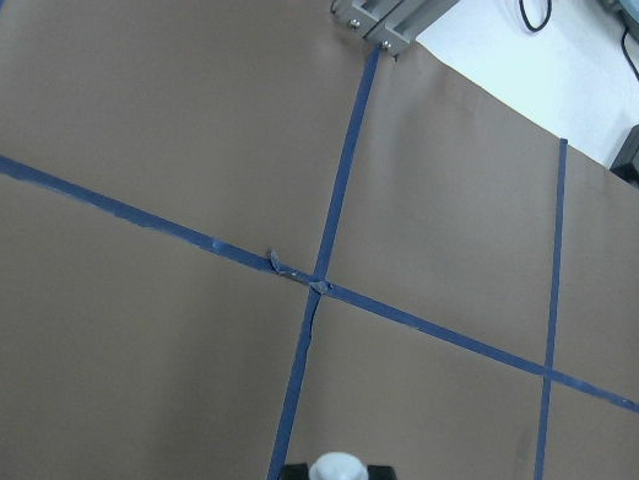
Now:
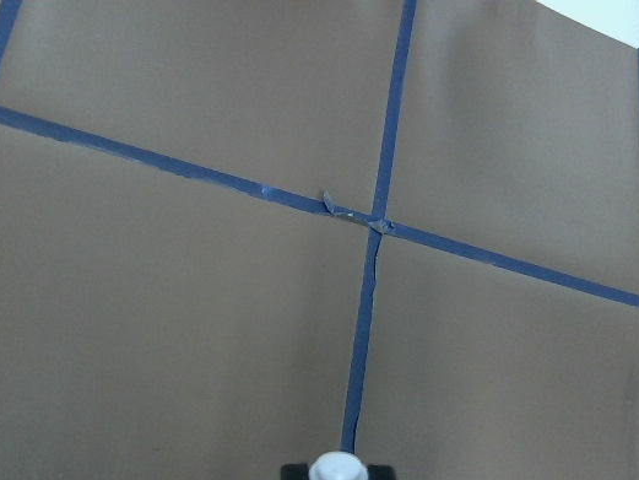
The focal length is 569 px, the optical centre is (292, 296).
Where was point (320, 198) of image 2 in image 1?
[267, 256]
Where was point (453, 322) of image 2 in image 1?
[376, 381]
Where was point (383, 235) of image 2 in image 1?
[322, 295]
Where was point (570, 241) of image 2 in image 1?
[485, 311]
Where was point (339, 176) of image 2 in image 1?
[286, 235]
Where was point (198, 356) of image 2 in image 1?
[135, 404]
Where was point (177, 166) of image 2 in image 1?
[132, 214]
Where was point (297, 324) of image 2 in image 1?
[234, 377]
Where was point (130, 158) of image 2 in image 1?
[86, 203]
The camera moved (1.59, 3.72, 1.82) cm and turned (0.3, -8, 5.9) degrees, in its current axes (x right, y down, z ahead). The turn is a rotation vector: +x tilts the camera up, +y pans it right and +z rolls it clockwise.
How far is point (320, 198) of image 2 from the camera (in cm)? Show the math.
In image 1: (267, 256)
Lens distortion: small
Corrected for the turn = (267, 256) rotated by (-0.3, 8, -5.9) degrees = (343, 258)
Parallax in y = 258 - 198 = 60 px
Pixels from centre = 258 - 296 = -38 px
Depth = (focal length * move down - pixels from centre * move ahead) / parallax = (569 * 3.72 - (-38) * 1.82) / 60 = (2116.68 - (-69.16)) / 60 = 2185.84 / 60 = 36.4 cm
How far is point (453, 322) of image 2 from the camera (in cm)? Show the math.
In image 1: (376, 381)
Lens distortion: small
Corrected for the turn = (376, 381) rotated by (-0.3, 8, -5.9) degrees = (468, 373)
Parallax in y = 373 - 322 = 51 px
Pixels from centre = 373 - 296 = 77 px
Depth = (focal length * move down - pixels from centre * move ahead) / parallax = (569 * 3.72 - 77 * 1.82) / 51 = (2116.68 - 140.14) / 51 = 1976.54 / 51 = 38.8 cm
